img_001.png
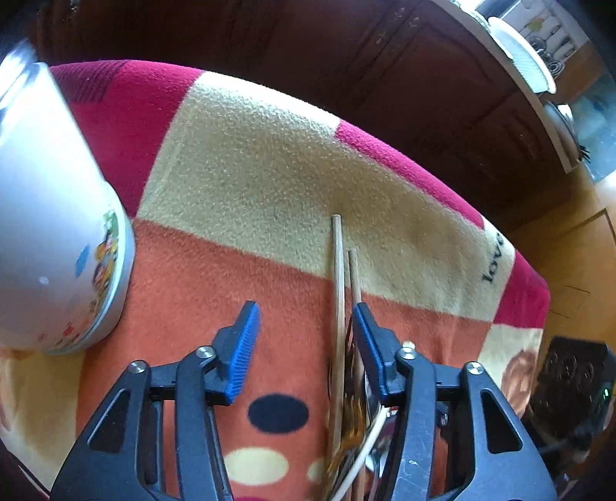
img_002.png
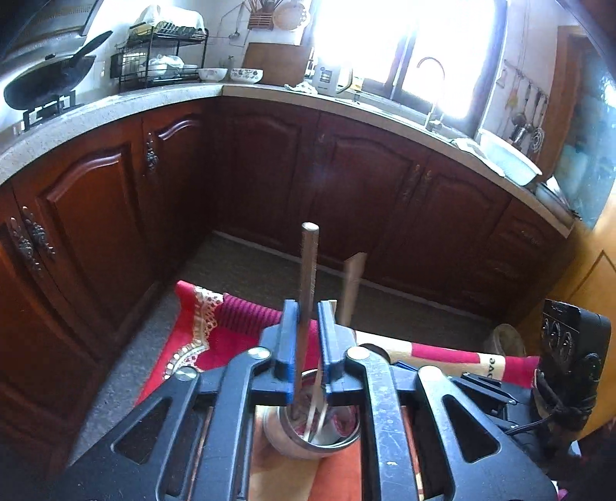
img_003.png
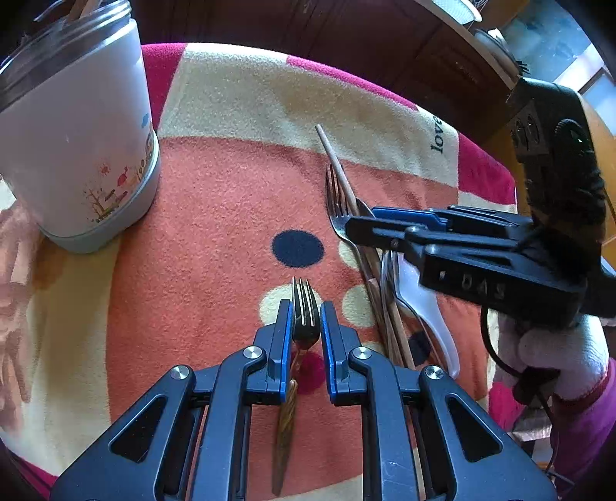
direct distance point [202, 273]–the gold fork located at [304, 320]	6.5 cm
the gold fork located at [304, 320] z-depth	11.7 cm
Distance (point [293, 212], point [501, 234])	14.7 cm
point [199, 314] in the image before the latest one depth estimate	33.3 cm
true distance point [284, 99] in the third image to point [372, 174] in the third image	10.7 cm
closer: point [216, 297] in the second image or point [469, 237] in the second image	Point [216, 297] in the second image
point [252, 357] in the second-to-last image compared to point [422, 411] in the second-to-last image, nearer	Point [422, 411] in the second-to-last image
